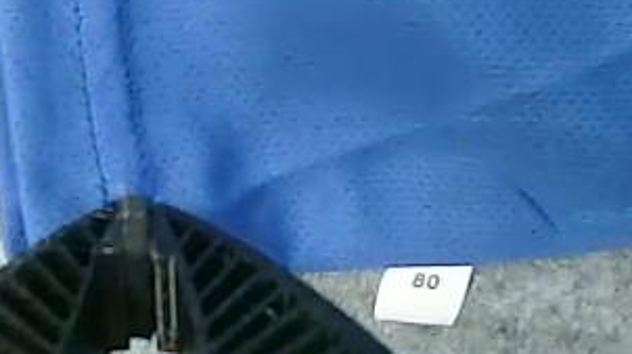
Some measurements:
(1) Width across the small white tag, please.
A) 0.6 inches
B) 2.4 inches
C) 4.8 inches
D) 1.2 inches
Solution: A
